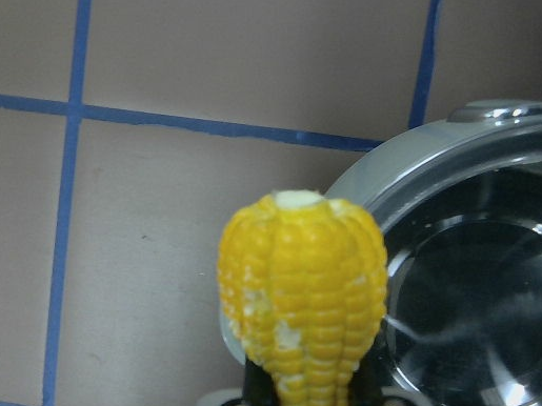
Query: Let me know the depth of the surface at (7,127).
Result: approximately 35.9 centimeters
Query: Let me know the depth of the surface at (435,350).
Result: approximately 32.2 centimeters
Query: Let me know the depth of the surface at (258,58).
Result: approximately 33.9 centimeters
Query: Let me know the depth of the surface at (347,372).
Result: approximately 13.5 centimeters
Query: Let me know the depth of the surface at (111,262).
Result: approximately 36.7 centimeters
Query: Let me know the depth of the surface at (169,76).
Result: approximately 34.5 centimeters
